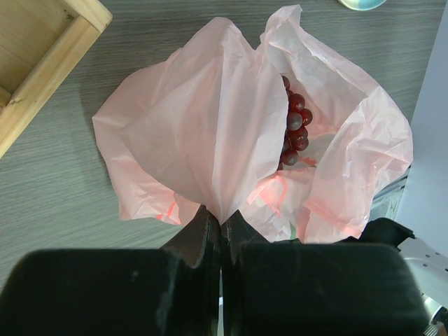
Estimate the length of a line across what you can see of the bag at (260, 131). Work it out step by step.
True size: about 28.7 cm
Opposite edges: (104, 157), (398, 109)
Apparent size = sqrt((398 - 104)^2 + (157 - 109)^2) = 298 px
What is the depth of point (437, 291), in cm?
38.2
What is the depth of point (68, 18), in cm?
22.5
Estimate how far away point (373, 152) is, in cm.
26.9
